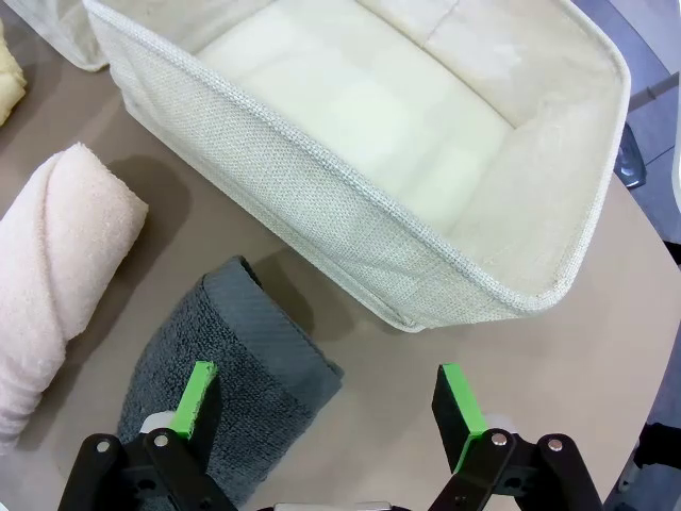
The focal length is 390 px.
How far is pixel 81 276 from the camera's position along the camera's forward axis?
170 mm

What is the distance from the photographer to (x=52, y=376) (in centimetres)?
18.1

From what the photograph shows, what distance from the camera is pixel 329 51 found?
0.264 metres

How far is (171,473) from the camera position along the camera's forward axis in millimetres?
78

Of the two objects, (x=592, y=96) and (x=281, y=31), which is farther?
(x=281, y=31)

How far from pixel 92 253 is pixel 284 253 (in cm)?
11.7

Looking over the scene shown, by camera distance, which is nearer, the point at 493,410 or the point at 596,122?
the point at 596,122

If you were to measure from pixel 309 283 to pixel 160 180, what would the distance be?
4.73 inches

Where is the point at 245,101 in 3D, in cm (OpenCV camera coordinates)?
(-3.4, -5.8, 12.7)

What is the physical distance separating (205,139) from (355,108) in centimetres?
12.7

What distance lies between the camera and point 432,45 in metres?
0.280

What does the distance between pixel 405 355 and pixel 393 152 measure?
0.139m

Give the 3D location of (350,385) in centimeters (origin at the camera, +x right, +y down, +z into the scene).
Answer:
(0.6, 7.9, 24.0)

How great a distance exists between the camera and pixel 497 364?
0.859 ft

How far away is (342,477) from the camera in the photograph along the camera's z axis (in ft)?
0.760

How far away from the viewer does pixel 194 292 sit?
17.3 cm

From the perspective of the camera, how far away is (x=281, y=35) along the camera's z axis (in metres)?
0.258

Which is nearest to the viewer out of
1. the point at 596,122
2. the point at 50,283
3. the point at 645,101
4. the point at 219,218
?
the point at 50,283

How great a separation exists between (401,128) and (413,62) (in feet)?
0.216

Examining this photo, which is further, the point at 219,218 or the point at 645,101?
the point at 645,101

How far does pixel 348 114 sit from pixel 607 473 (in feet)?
1.340

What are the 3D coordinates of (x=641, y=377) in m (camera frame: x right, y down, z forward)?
(0.307, 0.117, 0.298)

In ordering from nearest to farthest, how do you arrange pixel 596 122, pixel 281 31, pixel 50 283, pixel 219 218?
pixel 50 283 < pixel 596 122 < pixel 219 218 < pixel 281 31
